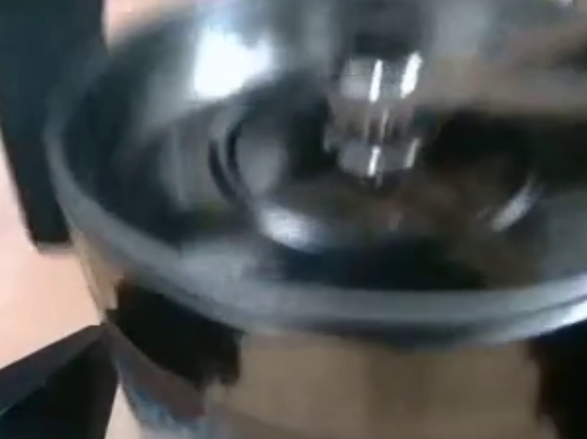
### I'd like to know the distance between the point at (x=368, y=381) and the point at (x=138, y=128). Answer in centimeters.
5.1 cm

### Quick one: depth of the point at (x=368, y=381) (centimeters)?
5.7 cm

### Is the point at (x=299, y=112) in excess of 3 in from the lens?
Yes

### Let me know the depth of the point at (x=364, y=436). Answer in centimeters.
6.2 cm

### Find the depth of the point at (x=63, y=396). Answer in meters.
0.086 m

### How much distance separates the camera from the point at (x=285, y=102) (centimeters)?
10.0 cm

